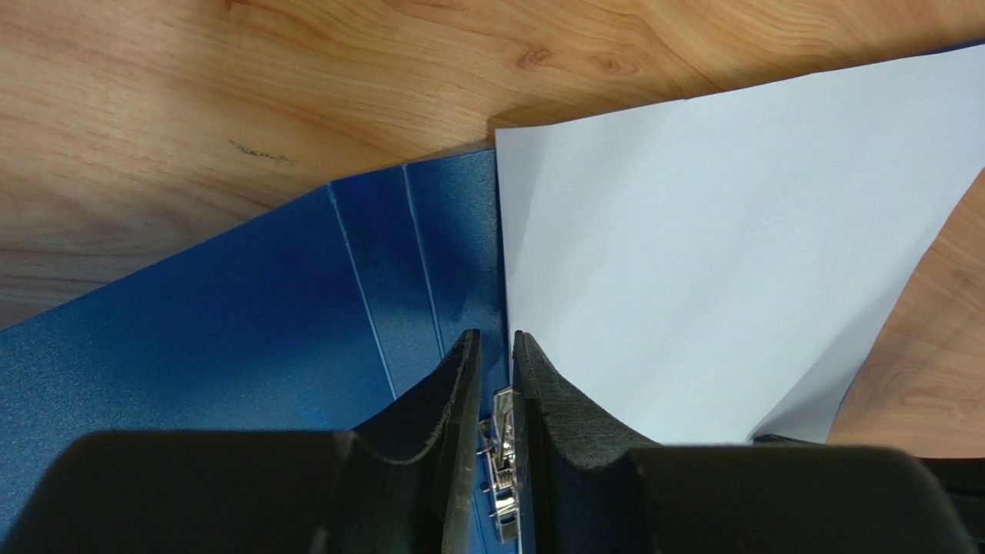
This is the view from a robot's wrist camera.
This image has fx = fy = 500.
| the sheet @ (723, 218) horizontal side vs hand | Right. |
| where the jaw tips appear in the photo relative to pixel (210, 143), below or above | Below. |
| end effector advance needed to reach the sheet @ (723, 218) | 1.9 in. |
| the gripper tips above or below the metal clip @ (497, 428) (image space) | Above. |
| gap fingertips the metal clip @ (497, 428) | 2.1 in. |
